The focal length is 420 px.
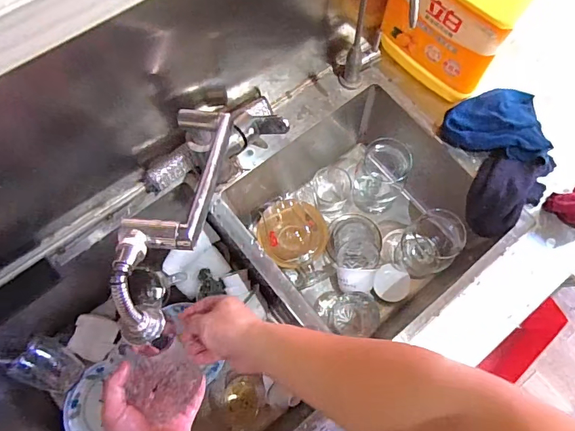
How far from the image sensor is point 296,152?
0.81 m

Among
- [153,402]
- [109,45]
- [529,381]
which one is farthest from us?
[529,381]

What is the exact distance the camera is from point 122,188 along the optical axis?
0.66m

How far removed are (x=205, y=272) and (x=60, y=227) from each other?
8.97 inches

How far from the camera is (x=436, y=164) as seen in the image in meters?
0.81

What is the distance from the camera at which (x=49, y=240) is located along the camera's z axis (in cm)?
63.2

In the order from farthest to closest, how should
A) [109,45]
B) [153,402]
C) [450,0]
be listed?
[109,45], [450,0], [153,402]

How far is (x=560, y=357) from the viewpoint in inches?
54.40

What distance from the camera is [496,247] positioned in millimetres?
617

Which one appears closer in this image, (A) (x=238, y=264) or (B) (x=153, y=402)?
(B) (x=153, y=402)

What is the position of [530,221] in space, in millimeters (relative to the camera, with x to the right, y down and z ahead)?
(380, 10, 630)

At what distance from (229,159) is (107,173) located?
1.298ft

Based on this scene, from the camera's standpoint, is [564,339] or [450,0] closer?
[450,0]

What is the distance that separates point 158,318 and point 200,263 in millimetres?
328

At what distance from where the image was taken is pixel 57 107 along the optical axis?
803 mm

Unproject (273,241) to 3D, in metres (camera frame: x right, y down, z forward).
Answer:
(-0.024, 0.048, 0.784)

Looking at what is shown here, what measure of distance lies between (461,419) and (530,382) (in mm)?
1329

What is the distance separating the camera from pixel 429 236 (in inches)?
30.45

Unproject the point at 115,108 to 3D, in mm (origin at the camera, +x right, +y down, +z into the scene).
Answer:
(-342, -214, 865)

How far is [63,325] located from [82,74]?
1.480 ft

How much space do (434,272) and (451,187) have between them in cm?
17.8

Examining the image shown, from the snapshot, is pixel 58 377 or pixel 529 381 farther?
pixel 529 381

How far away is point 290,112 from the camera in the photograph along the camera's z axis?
2.285 feet
